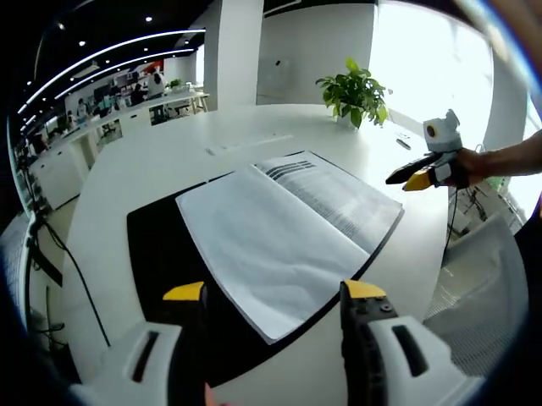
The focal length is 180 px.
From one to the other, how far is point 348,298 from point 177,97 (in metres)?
2.686

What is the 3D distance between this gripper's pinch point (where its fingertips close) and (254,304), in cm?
8.7

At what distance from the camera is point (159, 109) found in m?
3.223

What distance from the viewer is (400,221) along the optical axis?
300 millimetres

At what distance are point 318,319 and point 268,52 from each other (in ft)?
12.770

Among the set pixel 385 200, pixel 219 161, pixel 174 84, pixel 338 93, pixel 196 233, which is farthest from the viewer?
pixel 174 84

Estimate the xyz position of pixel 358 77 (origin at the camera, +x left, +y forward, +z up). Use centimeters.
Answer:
(-41.4, 63.3, 60.9)

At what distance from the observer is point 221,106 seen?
2473 millimetres

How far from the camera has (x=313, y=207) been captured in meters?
0.300

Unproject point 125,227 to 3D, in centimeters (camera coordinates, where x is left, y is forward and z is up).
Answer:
(26.7, 23.9, -4.5)

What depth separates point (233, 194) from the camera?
1.053ft

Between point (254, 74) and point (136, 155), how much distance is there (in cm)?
280.5

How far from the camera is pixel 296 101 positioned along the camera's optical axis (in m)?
2.760

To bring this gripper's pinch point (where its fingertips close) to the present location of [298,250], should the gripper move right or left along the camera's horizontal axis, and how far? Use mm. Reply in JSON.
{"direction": "right", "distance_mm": 31}

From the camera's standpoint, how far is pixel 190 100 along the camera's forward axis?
125.95 inches

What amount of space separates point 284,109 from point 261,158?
755 mm

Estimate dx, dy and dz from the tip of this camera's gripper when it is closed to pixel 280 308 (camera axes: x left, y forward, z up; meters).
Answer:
(-0.005, 0.060, -0.060)

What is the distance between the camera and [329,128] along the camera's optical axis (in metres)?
0.760

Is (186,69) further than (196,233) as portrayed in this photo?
Yes

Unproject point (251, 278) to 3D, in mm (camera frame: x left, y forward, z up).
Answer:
(27, 203, -92)

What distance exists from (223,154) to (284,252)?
0.334 meters

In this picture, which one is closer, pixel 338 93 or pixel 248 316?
pixel 248 316

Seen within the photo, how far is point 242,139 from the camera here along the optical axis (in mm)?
545

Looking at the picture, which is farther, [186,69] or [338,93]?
[186,69]

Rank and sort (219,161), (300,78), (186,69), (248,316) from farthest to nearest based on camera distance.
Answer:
1. (186,69)
2. (300,78)
3. (219,161)
4. (248,316)

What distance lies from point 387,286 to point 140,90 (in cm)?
524.2

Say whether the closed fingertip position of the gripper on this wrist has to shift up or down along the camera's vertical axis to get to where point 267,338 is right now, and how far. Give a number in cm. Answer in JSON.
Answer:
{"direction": "down", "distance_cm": 8.4}
